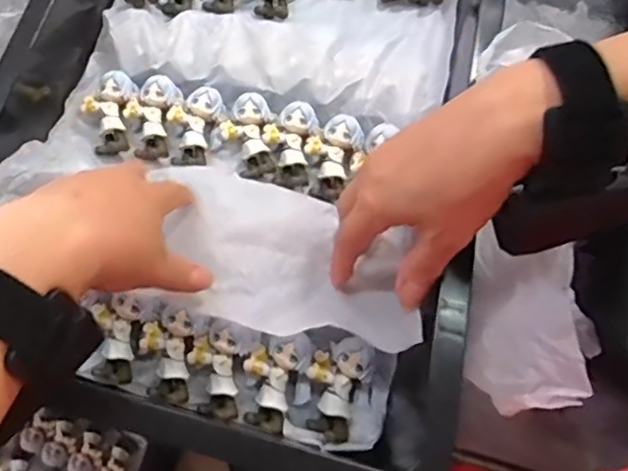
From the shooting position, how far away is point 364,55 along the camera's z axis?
1.507 ft

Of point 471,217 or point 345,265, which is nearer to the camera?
point 471,217

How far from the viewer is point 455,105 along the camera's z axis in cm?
29.4

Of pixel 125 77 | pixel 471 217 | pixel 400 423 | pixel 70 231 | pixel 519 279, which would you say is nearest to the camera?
pixel 70 231

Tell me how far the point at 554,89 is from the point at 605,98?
0.019 metres

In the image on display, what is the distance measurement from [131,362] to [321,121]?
0.218m

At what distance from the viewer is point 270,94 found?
0.448m

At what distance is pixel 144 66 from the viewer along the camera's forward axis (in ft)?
1.428

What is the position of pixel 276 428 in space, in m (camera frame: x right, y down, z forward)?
(-0.024, 0.113, 0.376)

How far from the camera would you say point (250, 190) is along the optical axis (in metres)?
0.411

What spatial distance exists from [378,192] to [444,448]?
12.7 centimetres

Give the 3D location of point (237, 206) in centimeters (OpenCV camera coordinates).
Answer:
(-5.1, -2.0, 39.8)

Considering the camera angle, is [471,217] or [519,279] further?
[519,279]

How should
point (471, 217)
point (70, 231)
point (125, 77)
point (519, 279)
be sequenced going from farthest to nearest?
point (125, 77) → point (519, 279) → point (471, 217) → point (70, 231)

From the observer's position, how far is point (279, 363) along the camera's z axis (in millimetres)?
383

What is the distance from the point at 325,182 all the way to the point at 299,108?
56 mm

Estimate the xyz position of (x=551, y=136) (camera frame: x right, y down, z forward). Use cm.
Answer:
(10.2, -4.4, 28.1)

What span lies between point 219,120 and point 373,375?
0.673ft

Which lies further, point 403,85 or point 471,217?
point 403,85

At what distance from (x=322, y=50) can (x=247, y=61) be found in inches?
2.24

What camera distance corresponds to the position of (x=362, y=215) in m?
0.337

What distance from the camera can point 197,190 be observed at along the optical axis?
1.296ft

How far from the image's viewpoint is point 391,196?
0.317 m
